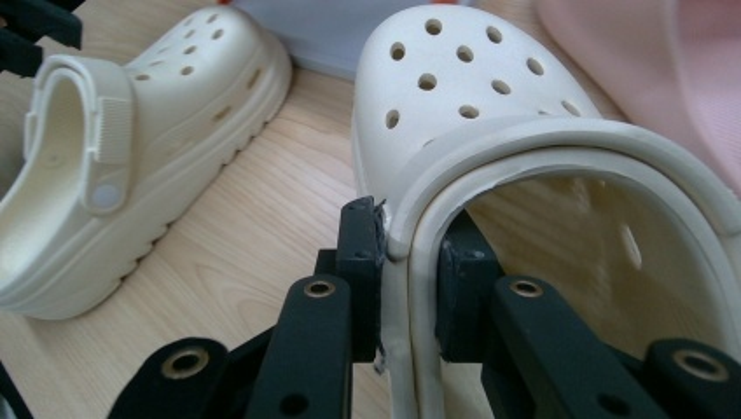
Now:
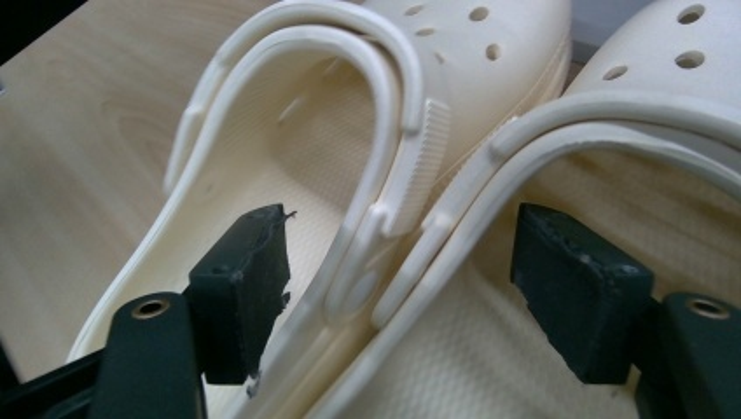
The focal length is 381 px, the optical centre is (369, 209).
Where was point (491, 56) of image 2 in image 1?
[185, 73]
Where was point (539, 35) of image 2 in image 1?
[221, 59]
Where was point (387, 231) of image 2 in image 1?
[97, 159]
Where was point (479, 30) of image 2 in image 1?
[184, 59]
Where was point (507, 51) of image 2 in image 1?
[198, 69]
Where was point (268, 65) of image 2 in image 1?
[57, 88]
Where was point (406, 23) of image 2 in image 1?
[152, 59]
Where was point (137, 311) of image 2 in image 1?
on the gripper
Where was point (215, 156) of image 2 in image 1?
[49, 140]
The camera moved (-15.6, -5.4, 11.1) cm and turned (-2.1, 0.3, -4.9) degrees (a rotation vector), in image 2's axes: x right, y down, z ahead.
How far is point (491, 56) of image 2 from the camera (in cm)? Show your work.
In image 1: (185, 73)
Lens distortion: small
With the camera's turn undone = (185, 73) rotated by (2.1, -0.3, 4.9) degrees = (193, 41)
Disparity in x = 193 - 491 = -298 px
Pixels from centre = 193 - 369 = -176 px
Depth = (focal length · move right - pixels from centre · move ahead) / disparity = (381 · (-15.6) - (-176) · 11.1) / (-298) = (-5943.6 - (-1953.6)) / (-298) = -3990 / (-298) = 13.4 cm
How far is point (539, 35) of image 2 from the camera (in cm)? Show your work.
In image 1: (221, 59)
Lens distortion: small
With the camera's turn undone = (221, 59) rotated by (2.1, -0.3, 4.9) degrees = (231, 30)
Disparity in x = 231 - 539 = -308 px
Pixels from centre = 231 - 369 = -138 px
Depth = (focal length · move right - pixels from centre · move ahead) / disparity = (381 · (-15.6) - (-138) · 11.1) / (-308) = (-5943.6 - (-1531.8)) / (-308) = -4411.8 / (-308) = 14.3 cm
